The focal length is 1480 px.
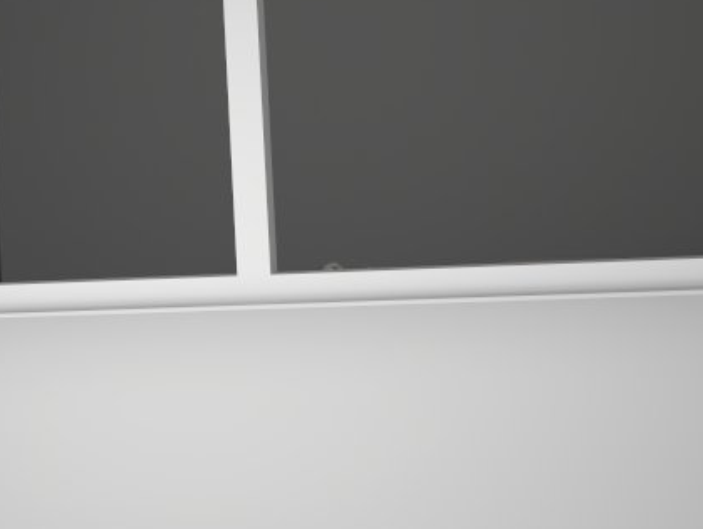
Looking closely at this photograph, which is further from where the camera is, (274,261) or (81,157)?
(81,157)

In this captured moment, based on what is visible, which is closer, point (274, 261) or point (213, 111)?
point (274, 261)

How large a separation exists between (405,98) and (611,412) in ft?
18.2

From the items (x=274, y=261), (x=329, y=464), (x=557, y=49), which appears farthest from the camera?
(x=557, y=49)

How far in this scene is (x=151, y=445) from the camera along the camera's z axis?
12.7 ft

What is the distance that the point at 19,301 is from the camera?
3572mm

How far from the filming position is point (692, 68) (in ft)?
29.4

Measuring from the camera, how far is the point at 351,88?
9.15 meters

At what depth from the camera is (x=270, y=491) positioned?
386cm

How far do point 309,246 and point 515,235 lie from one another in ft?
4.12

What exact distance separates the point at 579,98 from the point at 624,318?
543cm

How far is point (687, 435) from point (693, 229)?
17.8 feet

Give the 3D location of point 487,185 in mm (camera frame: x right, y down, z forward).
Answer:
(819, -482, 9099)

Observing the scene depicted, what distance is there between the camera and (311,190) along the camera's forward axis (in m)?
9.20

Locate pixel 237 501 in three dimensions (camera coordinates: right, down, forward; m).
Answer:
(-0.30, 0.61, 3.87)

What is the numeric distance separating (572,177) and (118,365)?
5.58 m

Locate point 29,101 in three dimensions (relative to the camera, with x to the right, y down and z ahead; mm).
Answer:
(-2074, -1045, 9349)

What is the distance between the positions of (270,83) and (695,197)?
2629 millimetres

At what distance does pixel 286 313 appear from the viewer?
3.83 m

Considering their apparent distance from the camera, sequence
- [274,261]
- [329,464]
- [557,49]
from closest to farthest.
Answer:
[274,261], [329,464], [557,49]

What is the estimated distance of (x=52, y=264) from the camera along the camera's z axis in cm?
939

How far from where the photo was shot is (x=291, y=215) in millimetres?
9229

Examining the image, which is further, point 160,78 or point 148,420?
point 160,78
